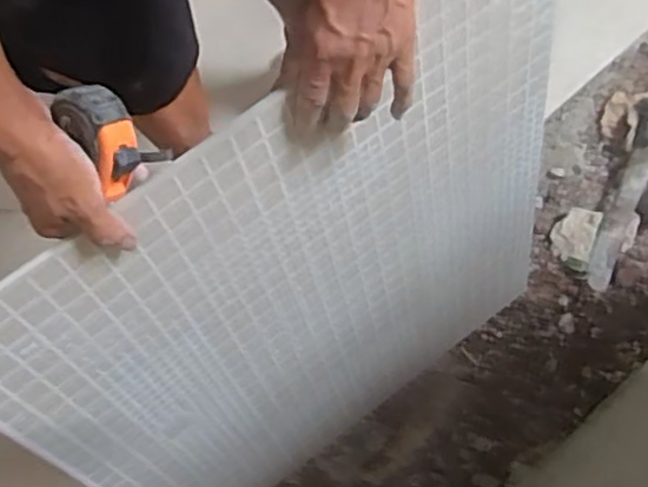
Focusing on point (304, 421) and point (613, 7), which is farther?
point (613, 7)

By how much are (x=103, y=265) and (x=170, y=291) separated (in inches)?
2.83

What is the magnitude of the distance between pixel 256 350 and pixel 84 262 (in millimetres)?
249

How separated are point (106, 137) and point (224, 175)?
0.104 meters

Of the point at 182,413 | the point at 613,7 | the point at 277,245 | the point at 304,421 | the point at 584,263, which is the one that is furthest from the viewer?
the point at 613,7

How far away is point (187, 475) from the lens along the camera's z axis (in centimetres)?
78.3

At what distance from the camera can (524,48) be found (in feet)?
2.226

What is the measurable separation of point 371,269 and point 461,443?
0.366 m

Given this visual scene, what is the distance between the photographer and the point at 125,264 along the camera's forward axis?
1.734 ft

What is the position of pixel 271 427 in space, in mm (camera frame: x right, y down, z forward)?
(-62, 215, 834)

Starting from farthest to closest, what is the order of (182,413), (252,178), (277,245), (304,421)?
(304,421) → (182,413) → (277,245) → (252,178)

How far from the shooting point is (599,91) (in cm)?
119.5

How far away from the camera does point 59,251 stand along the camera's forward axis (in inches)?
18.87

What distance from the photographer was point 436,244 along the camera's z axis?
80.6 centimetres

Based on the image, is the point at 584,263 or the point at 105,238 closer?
the point at 105,238

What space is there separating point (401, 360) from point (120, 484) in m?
0.389

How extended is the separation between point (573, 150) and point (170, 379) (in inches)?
31.07

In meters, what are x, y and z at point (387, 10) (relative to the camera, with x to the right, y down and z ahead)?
(0.040, -0.153, 0.498)

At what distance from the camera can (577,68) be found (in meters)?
1.155

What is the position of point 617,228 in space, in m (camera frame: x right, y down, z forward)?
(0.424, -0.020, 1.094)

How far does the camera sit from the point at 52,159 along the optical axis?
438 millimetres

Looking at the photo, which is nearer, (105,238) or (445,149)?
(105,238)

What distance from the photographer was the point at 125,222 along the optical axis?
0.492 meters
